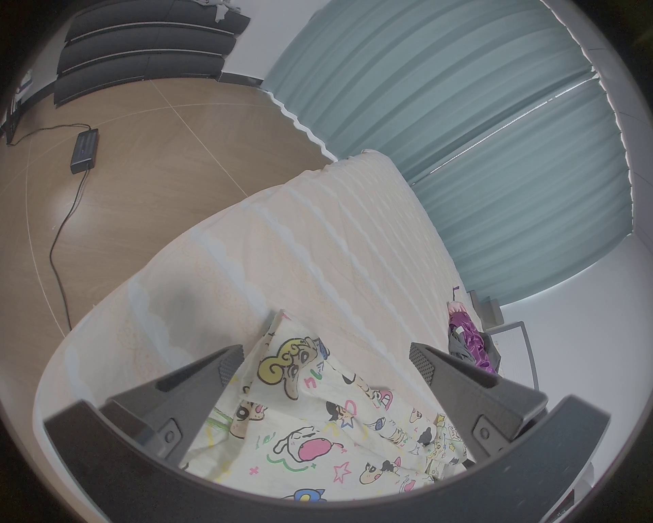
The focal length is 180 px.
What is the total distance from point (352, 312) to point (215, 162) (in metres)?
0.83

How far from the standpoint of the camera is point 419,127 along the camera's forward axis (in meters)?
1.00

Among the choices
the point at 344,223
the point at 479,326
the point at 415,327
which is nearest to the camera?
the point at 344,223

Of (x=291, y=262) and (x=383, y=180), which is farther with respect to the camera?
(x=383, y=180)

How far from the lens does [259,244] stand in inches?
6.71

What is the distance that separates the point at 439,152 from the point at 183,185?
1.55m

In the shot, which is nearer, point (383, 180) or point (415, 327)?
point (415, 327)

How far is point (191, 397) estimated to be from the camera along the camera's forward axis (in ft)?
0.15

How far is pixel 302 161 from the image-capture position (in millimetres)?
1113

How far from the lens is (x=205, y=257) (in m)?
0.13

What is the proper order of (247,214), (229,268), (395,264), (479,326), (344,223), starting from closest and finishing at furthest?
1. (229,268)
2. (247,214)
3. (344,223)
4. (395,264)
5. (479,326)

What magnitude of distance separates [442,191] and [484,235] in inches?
22.08

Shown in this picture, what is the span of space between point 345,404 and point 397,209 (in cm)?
57.2

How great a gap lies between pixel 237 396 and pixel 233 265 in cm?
10.3

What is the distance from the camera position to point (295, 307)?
0.536ft

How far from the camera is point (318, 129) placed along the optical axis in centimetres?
132.3

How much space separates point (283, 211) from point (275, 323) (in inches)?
5.45

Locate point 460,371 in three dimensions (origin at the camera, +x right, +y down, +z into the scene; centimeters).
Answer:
(5.3, 4.3, 5.2)

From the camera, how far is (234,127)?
0.79m

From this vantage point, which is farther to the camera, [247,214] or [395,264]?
[395,264]

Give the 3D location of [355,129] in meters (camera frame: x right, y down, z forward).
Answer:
(0.236, -1.053, 1.206)

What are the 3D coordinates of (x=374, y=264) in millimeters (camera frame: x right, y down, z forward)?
(84, 6, 301)

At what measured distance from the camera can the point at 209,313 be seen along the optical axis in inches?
4.48
